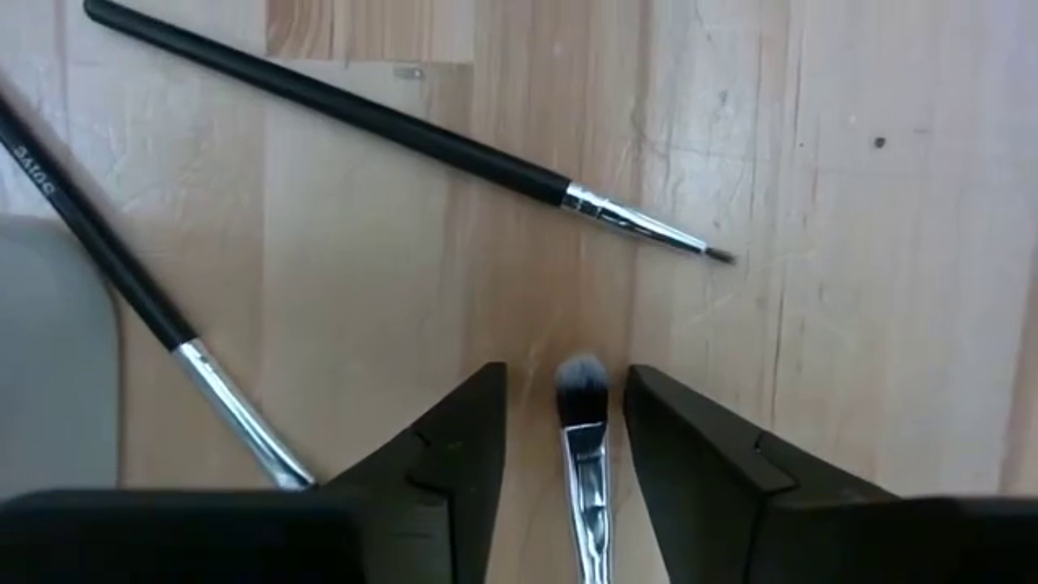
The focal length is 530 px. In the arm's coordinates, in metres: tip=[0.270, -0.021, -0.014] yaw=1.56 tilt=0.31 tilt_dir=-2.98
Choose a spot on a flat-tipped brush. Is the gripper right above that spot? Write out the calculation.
Flat-tipped brush: at (579, 446)
Going straight down, the gripper lands at: (571, 385)
Error right in the image: about 0.002 m
Error up in the image: about -0.013 m
Image right, in the arm's axes = (cos(yaw), sin(yaw)) = (cos(1.56), sin(1.56)) = (0.011, 1.000)
Image up, in the arm's axes = (-sin(yaw), cos(yaw)) = (-1.000, 0.011)
Move = error right * image right + error up * image up = 0.002 * (0.011, 1.000) + (-0.013) * (-1.000, 0.011) = (0.013, 0.002) m
New position = tip + move = (0.270, -0.021) + (0.013, 0.002) = (0.283, -0.019) m
Distance to move = sqrt(0.013^2 + 0.002^2) = 0.013 m
Lined up (within 0.02 m)? 0.013 < 0.02, so yes
